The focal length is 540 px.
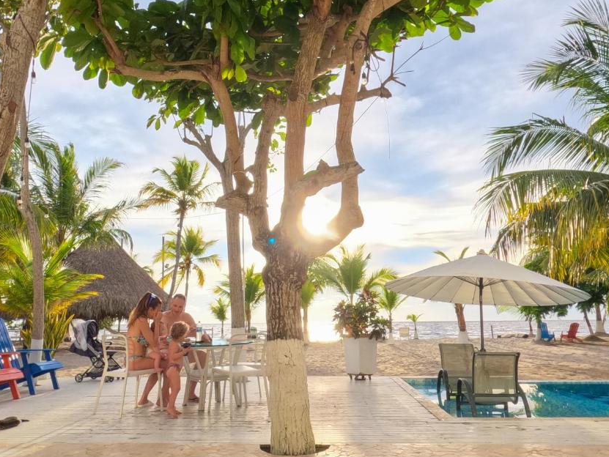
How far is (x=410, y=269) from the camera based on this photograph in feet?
85.7

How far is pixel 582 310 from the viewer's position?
27.0 meters

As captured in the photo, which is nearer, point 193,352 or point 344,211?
point 344,211

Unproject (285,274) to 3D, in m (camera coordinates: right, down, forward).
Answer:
(-0.16, 0.38, 4.42)

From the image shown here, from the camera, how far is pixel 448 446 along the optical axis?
4.51 m

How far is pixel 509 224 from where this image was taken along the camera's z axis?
1196cm

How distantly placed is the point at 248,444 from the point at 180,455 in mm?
651

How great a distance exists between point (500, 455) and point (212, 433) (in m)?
2.55

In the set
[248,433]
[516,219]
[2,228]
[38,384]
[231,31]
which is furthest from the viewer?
[2,228]

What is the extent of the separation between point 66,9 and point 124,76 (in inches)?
45.7

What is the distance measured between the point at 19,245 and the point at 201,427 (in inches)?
342

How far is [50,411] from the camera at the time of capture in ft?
21.0

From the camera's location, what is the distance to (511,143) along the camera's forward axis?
1103 cm

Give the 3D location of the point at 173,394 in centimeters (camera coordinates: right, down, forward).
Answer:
(-145, 183, 588)

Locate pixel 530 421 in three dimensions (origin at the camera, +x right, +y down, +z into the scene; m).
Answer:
(2.33, 1.99, 5.59)

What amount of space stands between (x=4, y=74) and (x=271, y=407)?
11.5 ft

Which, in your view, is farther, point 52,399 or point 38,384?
point 38,384

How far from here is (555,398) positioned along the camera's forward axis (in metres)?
8.48

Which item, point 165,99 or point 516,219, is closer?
point 165,99

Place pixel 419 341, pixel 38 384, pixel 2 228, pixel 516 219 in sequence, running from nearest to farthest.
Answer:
pixel 38 384 < pixel 516 219 < pixel 2 228 < pixel 419 341

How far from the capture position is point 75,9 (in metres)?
4.13

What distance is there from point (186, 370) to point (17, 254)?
24.7 ft

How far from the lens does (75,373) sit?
11524mm
